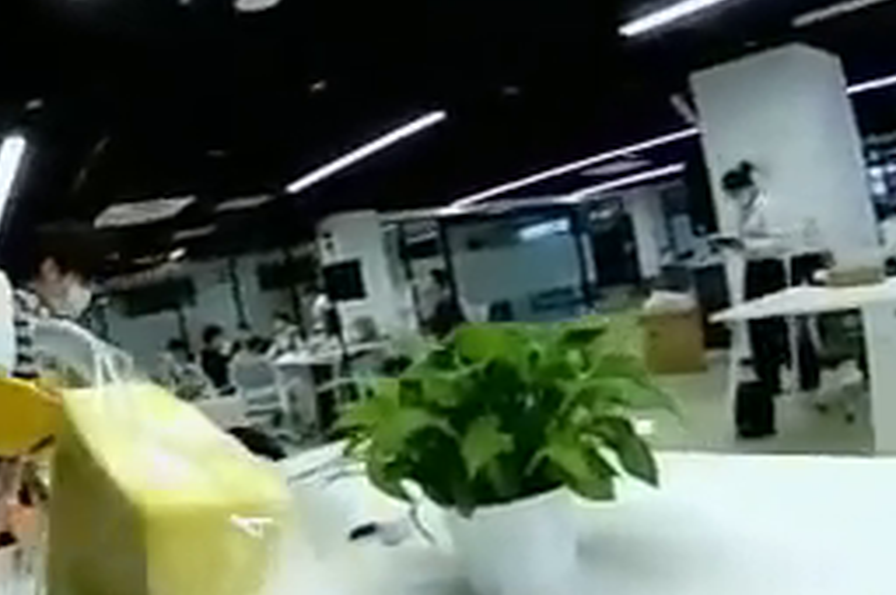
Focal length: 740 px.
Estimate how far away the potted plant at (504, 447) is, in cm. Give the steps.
Real size ≈ 25.0 cm
Edge pixels: (443, 505), (612, 348)
Size in the image = √((612 − 443)² + (505 − 348)²) = 231 px
Distance = focal length × real size ÷ size in the image = 740 × 25.0 ÷ 231 = 80.1 cm
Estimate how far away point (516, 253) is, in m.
5.591
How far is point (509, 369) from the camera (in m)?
0.749
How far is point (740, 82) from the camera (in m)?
4.865
